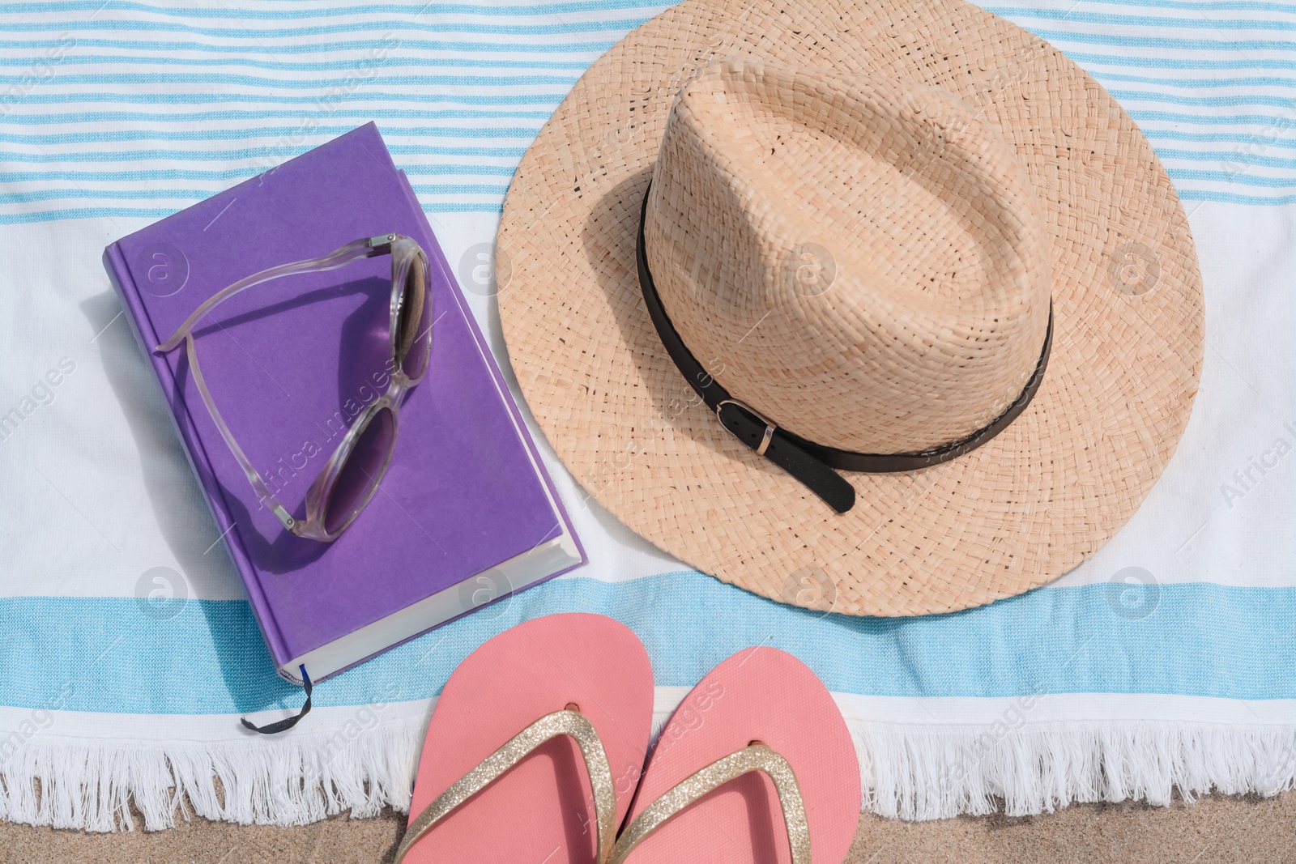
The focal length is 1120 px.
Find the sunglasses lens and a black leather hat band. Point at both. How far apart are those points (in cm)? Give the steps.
Sunglasses lens: pixel (360, 470), depth ≈ 48.2 cm
Black leather hat band: pixel (790, 444), depth ≈ 49.5 cm
Offset in the image plane ≈ 18.7 cm
Depth offset = 49.5 − 48.2 = 1.3 cm
Distance = √(offset in the image plane² + depth offset²) = √(18.7² + 1.3²) = 18.7 cm
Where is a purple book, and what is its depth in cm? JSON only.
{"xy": [310, 399], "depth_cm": 49.6}
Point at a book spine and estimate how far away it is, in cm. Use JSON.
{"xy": [193, 449], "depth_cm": 49.3}
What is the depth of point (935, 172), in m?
0.46
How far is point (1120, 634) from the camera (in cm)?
55.4
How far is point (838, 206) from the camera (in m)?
0.47
